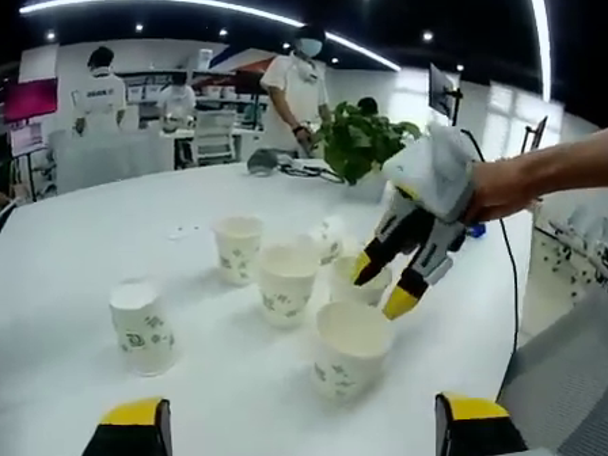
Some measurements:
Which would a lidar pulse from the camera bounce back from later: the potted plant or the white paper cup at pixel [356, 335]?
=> the potted plant
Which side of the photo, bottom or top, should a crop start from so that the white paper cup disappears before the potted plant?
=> bottom
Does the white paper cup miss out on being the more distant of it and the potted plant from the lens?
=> yes
